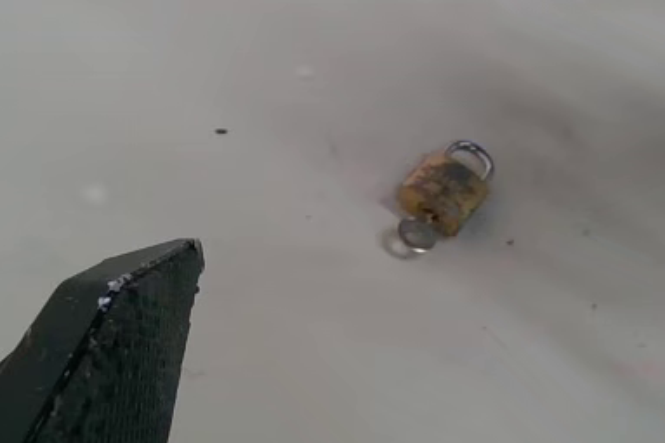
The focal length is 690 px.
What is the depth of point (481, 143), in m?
0.27
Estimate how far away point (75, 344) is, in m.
0.07
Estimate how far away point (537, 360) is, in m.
0.20
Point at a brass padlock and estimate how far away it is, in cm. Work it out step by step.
Pixel: (441, 191)
Opposite edges: (413, 170), (468, 218)
Size in pixels = √((468 − 413)² + (218 − 170)²) = 73 px
Real size ≈ 2.5 cm
Distance from the camera = focal length × real size / size in pixels = 690 × 2.5 / 73 = 23.6 cm
